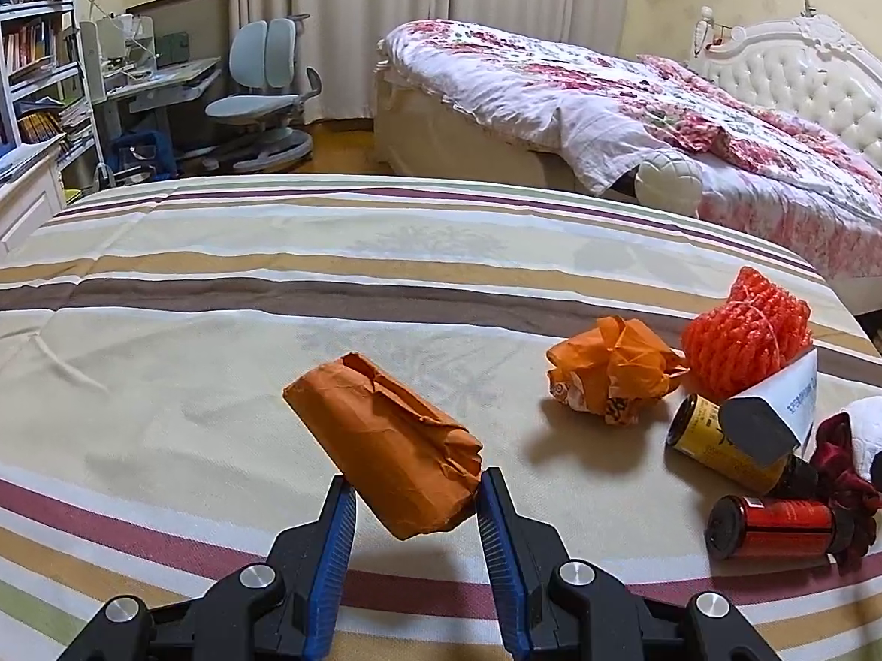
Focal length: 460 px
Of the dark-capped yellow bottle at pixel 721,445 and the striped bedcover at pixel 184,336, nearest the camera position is the dark-capped yellow bottle.
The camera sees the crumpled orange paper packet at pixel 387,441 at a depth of 0.11 metres.
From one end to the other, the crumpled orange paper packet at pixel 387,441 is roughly 0.05 metres.
